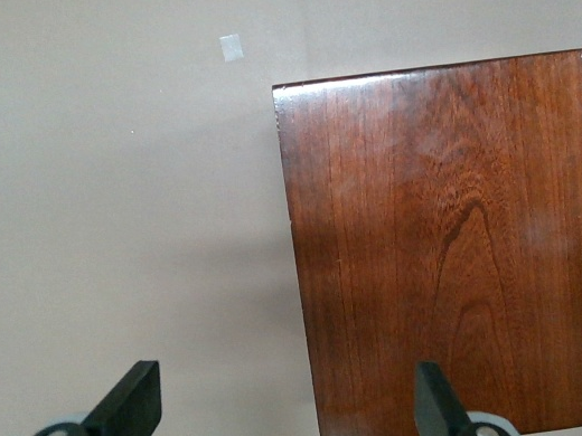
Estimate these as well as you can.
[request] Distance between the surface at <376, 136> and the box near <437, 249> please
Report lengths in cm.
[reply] The distance is about 11.0cm.
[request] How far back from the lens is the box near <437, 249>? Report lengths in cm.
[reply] It's 36.7cm away.
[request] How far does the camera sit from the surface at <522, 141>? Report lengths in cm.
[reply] The surface at <522, 141> sits about 34.7cm away.
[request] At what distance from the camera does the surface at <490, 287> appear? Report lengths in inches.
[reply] It's about 14.7in away.
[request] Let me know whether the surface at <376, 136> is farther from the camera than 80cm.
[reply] no
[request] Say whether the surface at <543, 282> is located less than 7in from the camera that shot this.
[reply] no
